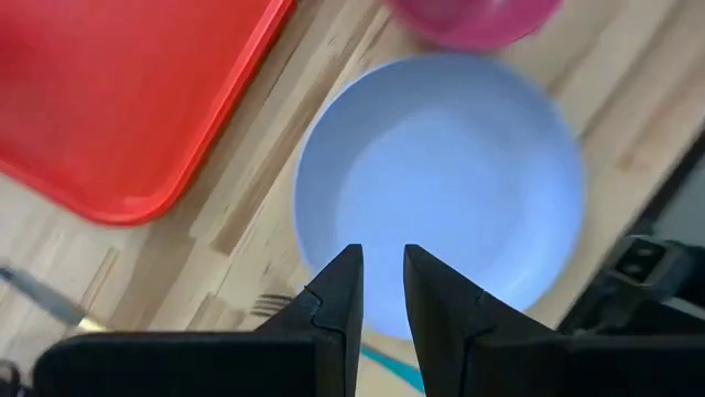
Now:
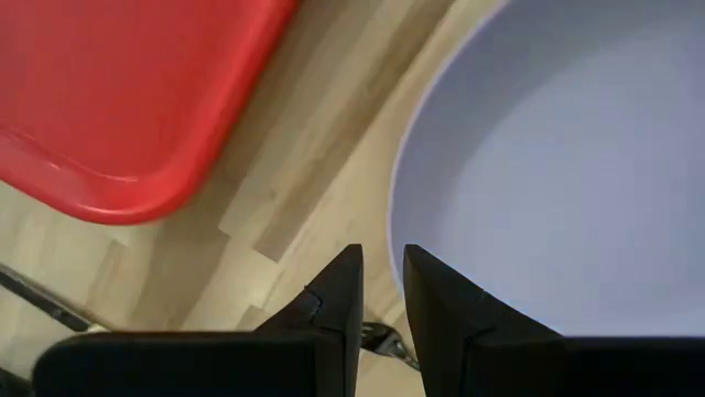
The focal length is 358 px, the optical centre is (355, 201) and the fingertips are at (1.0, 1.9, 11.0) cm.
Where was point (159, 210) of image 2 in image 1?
[152, 214]
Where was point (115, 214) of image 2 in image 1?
[119, 219]
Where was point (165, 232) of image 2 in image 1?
[151, 237]
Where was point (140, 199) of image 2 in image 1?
[139, 209]
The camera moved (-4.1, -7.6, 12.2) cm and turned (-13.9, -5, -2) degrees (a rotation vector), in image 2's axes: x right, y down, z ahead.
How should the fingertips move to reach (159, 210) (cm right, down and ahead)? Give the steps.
Match in image 1: (152, 214)
Lens distortion: small
Without the rotation = (152, 214) rotated by (13.9, 5, 2) degrees = (189, 121)
Shift in y = 121 - 210 = -89 px
Pixels from centre = 121 - 201 = -80 px
Depth = (focal length * move down - pixels from centre * move ahead) / shift = (358 * (-7.6) - (-80) * 12.2) / (-89) = (-2720.8 - (-976)) / (-89) = -1744.8 / (-89) = 19.6 cm
Right of the camera = (x - centre x) * depth / focal length = (159 - 355) * 19.6 / 358 = -10.7 cm
Down from the camera = (y - centre y) * depth / focal length = (210 - 201) * 19.6 / 358 = 0.5 cm
Offset = (right, down, depth) - fingertips = (-10.7, 0.5, 19.6) - (1.0, 1.9, 11.0) = (-11.7, -1.4, 8.6) cm
Would the fingertips close on that exact spot? no
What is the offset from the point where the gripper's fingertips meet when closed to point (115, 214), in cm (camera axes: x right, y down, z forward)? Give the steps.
Match in image 1: (119, 219)
Lens distortion: small
Without the rotation = (119, 219) rotated by (13.9, 5, 2) degrees = (159, 125)
Shift in y = 125 - 214 = -89 px
Pixels from centre = 125 - 201 = -76 px
Depth = (focal length * move down - pixels from centre * move ahead) / shift = (358 * (-7.6) - (-76) * 12.2) / (-89) = (-2720.8 - (-927.2)) / (-89) = -1793.6 / (-89) = 20.2 cm
Right of the camera ≈ -13.8 cm
Down from the camera ≈ 0.8 cm
Offset = (right, down, depth) - fingertips = (-13.8, 0.8, 20.2) - (1.0, 1.9, 11.0) = (-14.8, -1.1, 9.2) cm
Would the fingertips close on that exact spot? no
